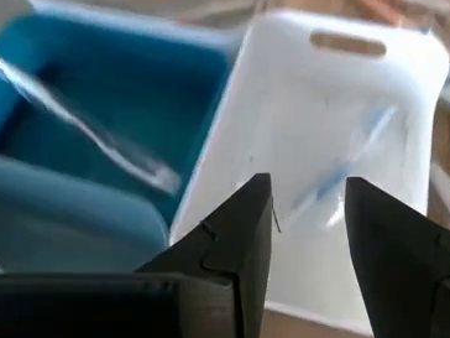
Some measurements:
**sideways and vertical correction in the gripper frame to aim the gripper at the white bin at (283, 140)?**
2 mm left; 63 mm down

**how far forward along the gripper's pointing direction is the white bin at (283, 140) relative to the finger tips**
around 206 mm

